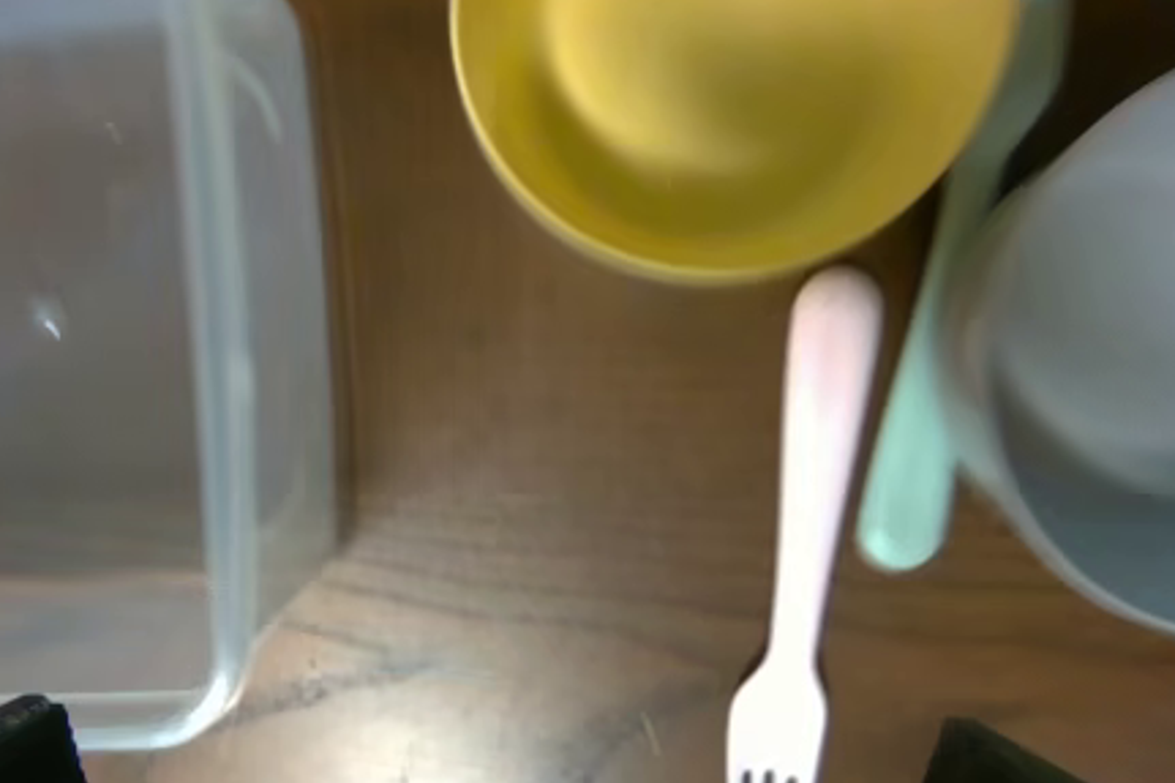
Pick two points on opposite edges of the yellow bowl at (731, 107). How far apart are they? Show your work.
Actual size ≈ 10.5 cm
Edges: (472, 126), (971, 126)
Size in the image = 971 − 472 = 499 px
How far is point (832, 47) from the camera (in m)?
0.224
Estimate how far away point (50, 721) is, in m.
0.091
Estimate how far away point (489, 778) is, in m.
0.259
